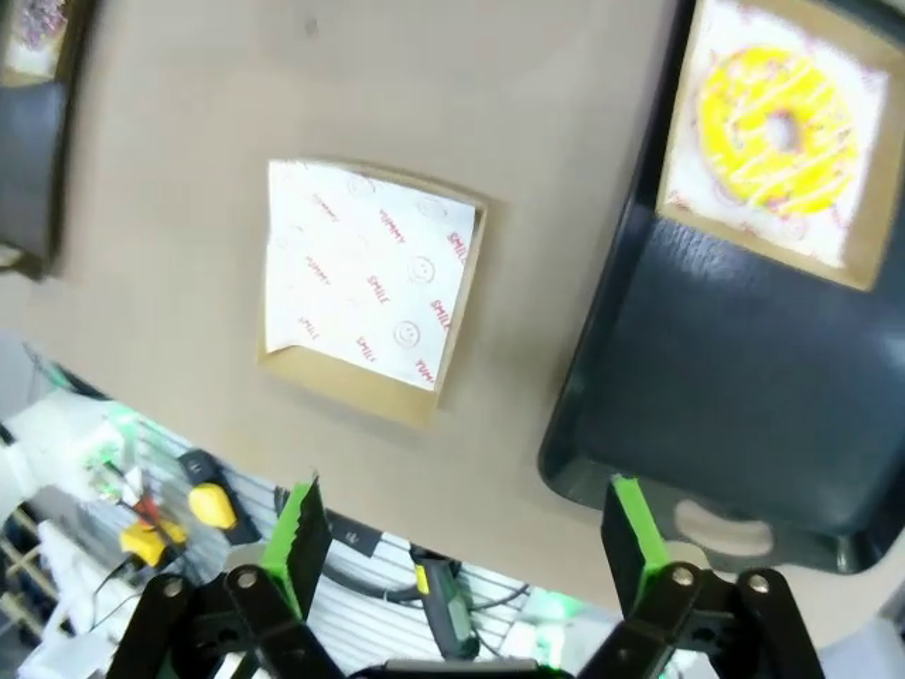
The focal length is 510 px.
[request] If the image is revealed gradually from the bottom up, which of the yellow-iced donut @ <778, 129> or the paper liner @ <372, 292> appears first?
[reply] the paper liner
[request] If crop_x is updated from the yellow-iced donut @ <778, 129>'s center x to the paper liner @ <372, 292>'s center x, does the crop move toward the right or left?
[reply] left
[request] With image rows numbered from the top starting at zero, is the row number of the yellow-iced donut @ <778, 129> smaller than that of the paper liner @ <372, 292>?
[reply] yes
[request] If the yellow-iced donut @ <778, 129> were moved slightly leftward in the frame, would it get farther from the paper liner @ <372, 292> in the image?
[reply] no
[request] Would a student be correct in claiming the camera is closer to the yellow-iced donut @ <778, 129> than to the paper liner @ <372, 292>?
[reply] yes
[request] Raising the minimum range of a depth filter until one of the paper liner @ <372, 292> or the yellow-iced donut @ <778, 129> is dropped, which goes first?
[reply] the yellow-iced donut
